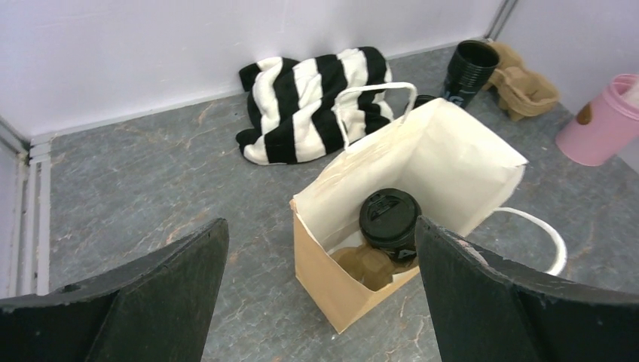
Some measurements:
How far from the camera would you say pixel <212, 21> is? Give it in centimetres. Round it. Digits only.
61
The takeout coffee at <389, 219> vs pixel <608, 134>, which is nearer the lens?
takeout coffee at <389, 219>
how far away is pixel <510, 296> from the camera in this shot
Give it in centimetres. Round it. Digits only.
7
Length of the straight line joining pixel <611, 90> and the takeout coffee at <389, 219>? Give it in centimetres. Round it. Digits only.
51
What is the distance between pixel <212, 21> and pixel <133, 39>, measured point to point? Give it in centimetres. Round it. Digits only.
14
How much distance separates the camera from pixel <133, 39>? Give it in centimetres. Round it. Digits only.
58
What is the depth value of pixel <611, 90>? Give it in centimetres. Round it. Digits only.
59
